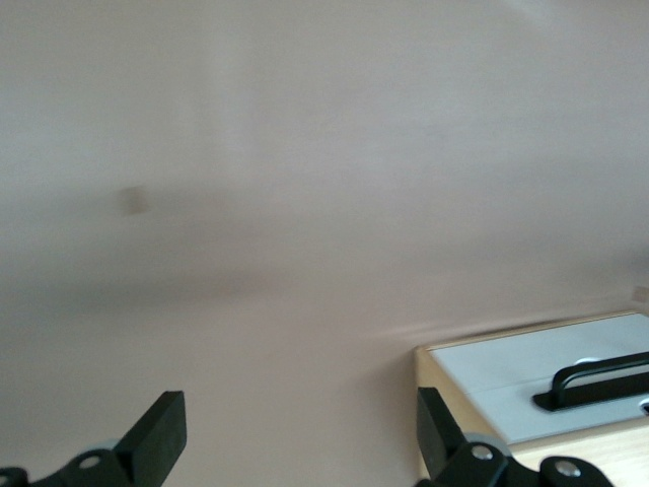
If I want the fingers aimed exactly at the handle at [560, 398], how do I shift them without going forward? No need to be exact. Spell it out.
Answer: nine inches to the right and four inches down
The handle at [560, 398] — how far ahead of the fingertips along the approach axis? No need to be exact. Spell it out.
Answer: eight inches
